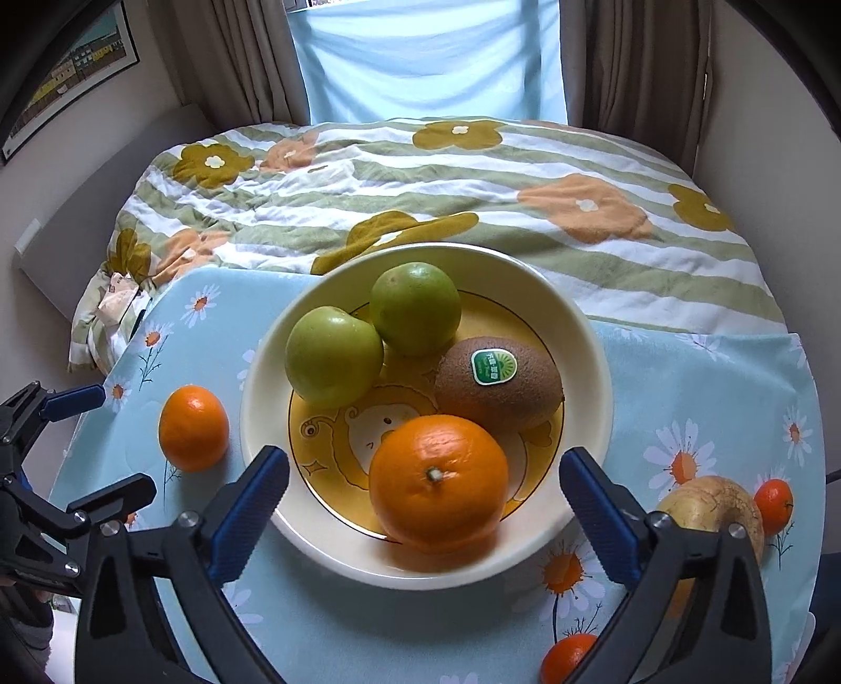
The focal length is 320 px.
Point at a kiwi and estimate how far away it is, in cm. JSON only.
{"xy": [500, 383], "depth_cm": 14.1}
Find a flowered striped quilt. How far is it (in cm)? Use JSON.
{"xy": [603, 214], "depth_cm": 51.5}
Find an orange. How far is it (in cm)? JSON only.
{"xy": [439, 473], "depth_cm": 11.1}
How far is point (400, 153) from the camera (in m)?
0.74
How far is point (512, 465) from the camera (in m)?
0.15
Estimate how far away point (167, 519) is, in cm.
16.1
